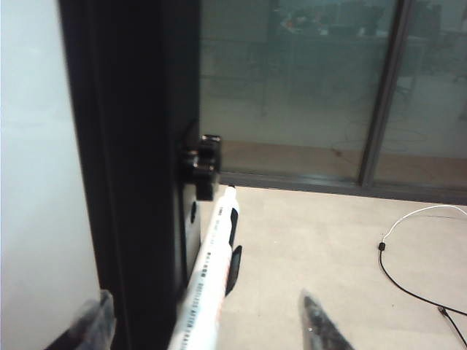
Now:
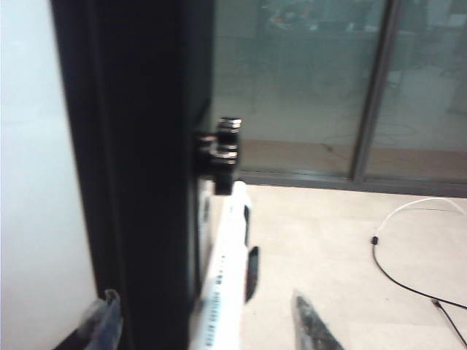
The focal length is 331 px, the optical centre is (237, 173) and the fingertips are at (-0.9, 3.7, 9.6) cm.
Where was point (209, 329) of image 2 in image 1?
[191, 314]
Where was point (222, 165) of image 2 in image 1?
[203, 176]
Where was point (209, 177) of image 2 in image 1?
[193, 185]
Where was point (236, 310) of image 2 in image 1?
[217, 299]
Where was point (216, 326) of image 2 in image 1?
[197, 311]
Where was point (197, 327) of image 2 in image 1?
[181, 312]
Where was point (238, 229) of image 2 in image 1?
[225, 230]
